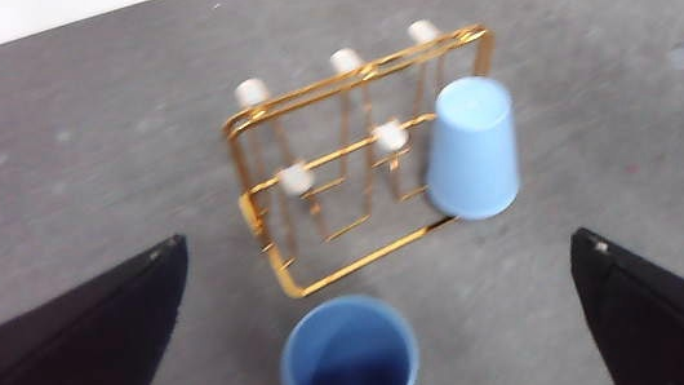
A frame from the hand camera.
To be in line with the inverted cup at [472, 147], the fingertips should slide 7 cm right.
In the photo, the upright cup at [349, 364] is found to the left of the gripper.
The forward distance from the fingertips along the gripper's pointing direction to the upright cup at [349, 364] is 24 cm.
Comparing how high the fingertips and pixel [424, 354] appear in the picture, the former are higher.
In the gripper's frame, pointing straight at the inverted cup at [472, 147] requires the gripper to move down.
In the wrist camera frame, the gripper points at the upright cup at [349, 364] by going down.
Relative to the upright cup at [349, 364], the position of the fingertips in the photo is higher.
